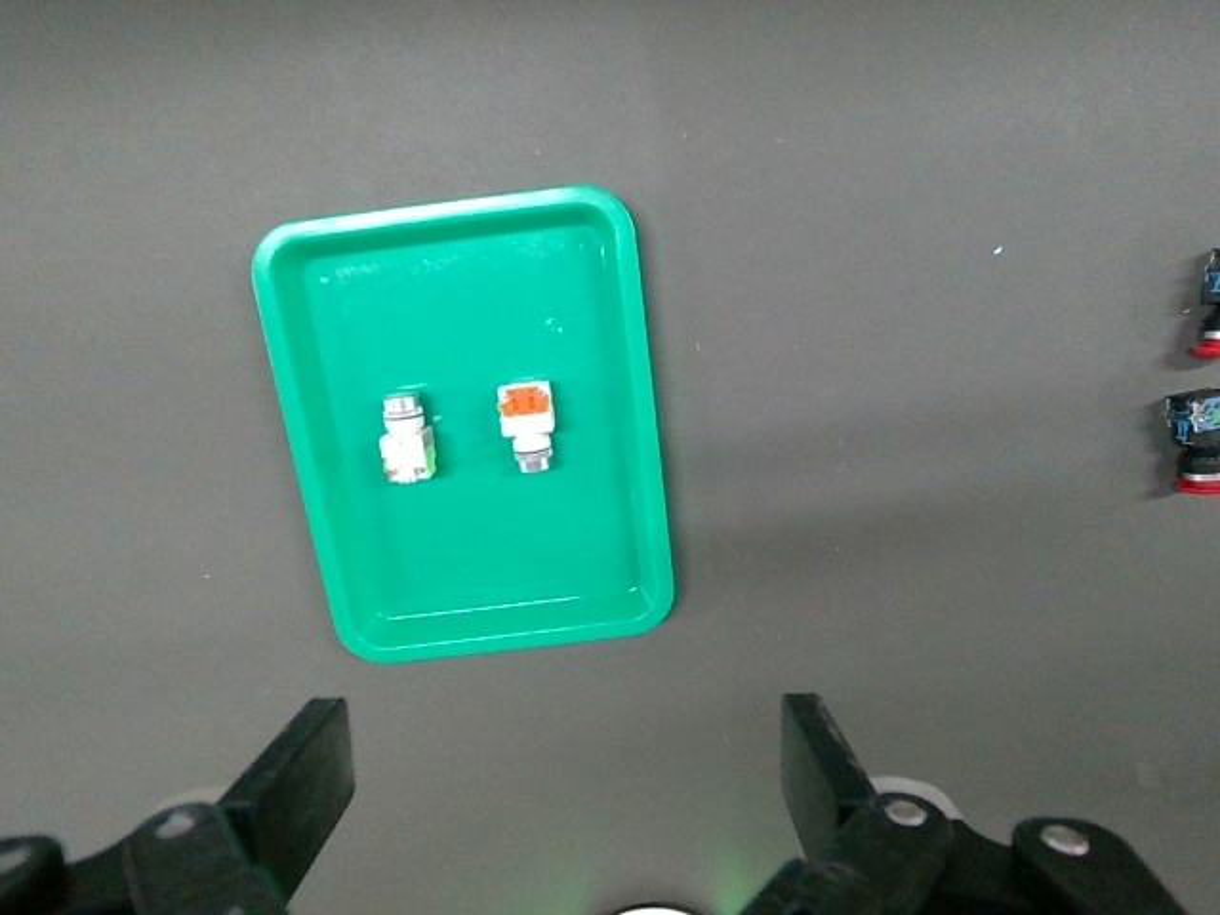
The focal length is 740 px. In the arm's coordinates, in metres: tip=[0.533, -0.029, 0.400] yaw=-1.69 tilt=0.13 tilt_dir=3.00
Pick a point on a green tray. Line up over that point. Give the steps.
Green tray: at (467, 296)
Going straight down, the gripper lands at: (603, 430)
Gap right in the image ≈ -0.096 m
Gap up in the image ≈ 0.101 m
Image right, in the arm's axes = (cos(yaw), sin(yaw)) = (cos(-1.69), sin(-1.69)) = (-0.119, -0.993)
Image up, in the arm's axes = (-sin(yaw), cos(yaw)) = (0.993, -0.119)
Move = gap right × image right + gap up × image up = -0.096 × (-0.119, -0.993) + 0.101 × (0.993, -0.119) = (0.112, 0.083) m
New position = tip + move = (0.533, -0.029) + (0.112, 0.083) = (0.645, 0.054) m
Distance to move = √(0.112² + 0.083²) = 0.139 m
Already lined up (within 0.02 m)? 0.139 ≥ 0.02, so no
